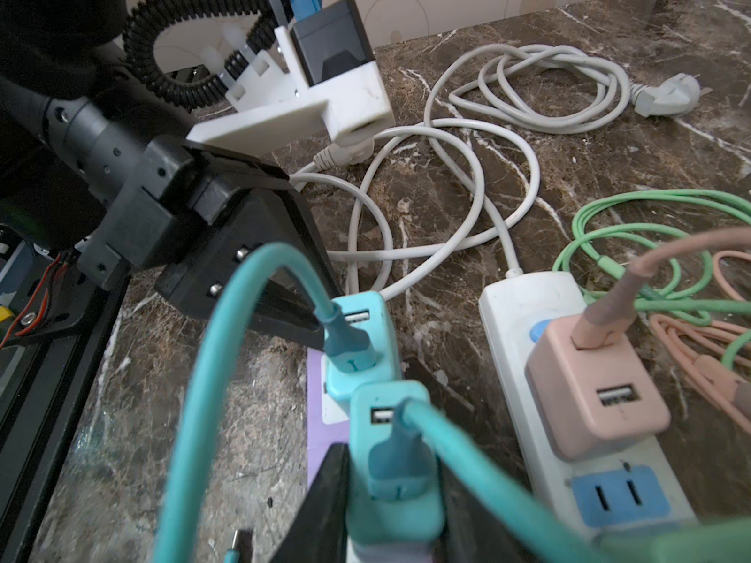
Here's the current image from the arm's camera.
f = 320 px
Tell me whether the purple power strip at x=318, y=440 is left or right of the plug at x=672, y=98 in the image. left
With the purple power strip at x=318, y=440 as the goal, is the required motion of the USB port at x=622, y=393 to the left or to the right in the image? left
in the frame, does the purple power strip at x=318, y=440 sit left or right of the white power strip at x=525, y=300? left
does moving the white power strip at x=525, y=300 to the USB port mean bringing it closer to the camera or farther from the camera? closer
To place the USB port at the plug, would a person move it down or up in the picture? up
